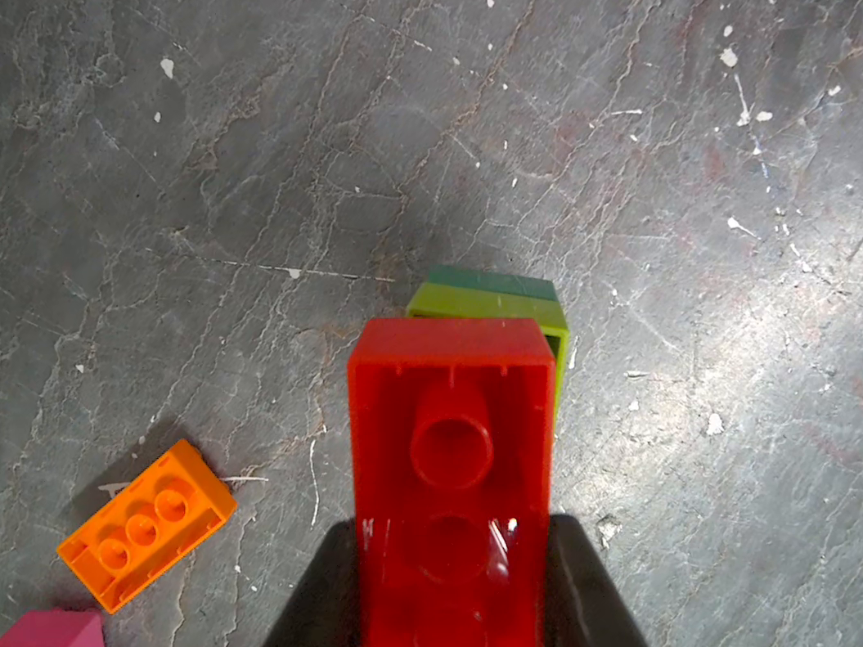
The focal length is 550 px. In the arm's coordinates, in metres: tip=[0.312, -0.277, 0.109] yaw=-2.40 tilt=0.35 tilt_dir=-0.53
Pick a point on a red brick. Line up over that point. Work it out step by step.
Red brick: at (452, 425)
Going straight down, the gripper lands at: (454, 558)
Offset right in the image ≈ 0.002 m
Offset up in the image ≈ 0.028 m
Image right, in the arm's axes = (cos(yaw), sin(yaw)) = (cos(-2.40), sin(-2.40)) = (-0.737, -0.675)
Image up, in the arm's axes = (-sin(yaw), cos(yaw)) = (0.675, -0.737)
Move = offset right * image right + offset up * image up = 0.002 * (-0.737, -0.675) + 0.028 * (0.675, -0.737) = (0.017, -0.022) m
Goal = tip + move = (0.312, -0.277) + (0.017, -0.022) = (0.329, -0.299) m
Distance to move = sqrt(0.017^2 + (-0.022)^2) = 0.028 m
Lined up to begin with (within 0.02 m)? 0.028 >= 0.02, so no
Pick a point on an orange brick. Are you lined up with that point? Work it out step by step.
Orange brick: at (146, 523)
Going straight down, the gripper lands at: (454, 558)
Offset right in the image ≈ -0.127 m
Offset up in the image ≈ -0.060 m (measured in the arm's xy plane; from this camera angle, the point appears above the landing spot)
Image right, in the arm's axes = (cos(yaw), sin(yaw)) = (cos(-2.40), sin(-2.40)) = (-0.737, -0.675)
Image up, in the arm's axes = (-sin(yaw), cos(yaw)) = (0.675, -0.737)
Move = offset right * image right + offset up * image up = -0.127 * (-0.737, -0.675) + (-0.060) * (0.675, -0.737) = (0.053, 0.130) m
Goal = tip + move = (0.312, -0.277) + (0.053, 0.130) = (0.365, -0.147) m
Distance to move = sqrt(0.053^2 + 0.130^2) = 0.140 m
Lined up (within 0.02 m)? 0.140 >= 0.02, so no
